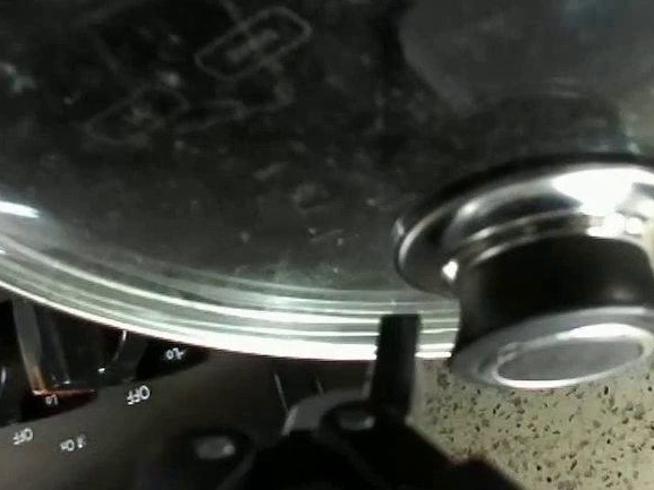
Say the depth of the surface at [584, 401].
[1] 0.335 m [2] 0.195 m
[1] 0.335 m
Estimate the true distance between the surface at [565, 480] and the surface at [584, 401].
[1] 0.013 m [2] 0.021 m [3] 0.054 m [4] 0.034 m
[4] 0.034 m
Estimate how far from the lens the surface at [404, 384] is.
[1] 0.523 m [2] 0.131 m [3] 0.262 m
[2] 0.131 m
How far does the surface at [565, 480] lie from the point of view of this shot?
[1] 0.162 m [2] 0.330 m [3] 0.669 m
[2] 0.330 m
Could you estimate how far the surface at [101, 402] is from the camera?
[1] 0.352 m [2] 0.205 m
[1] 0.352 m
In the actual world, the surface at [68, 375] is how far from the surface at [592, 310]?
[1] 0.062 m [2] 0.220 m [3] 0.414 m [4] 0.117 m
[2] 0.220 m
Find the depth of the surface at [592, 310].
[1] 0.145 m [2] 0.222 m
[1] 0.145 m
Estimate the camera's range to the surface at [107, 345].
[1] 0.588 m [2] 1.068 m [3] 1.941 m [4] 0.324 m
[4] 0.324 m
